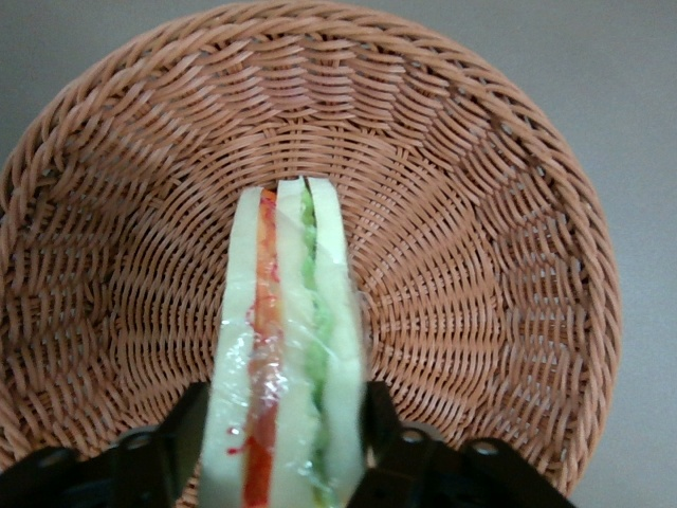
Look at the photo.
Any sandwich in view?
yes
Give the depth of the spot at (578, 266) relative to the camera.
around 18.5 centimeters
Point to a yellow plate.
no yellow plate visible
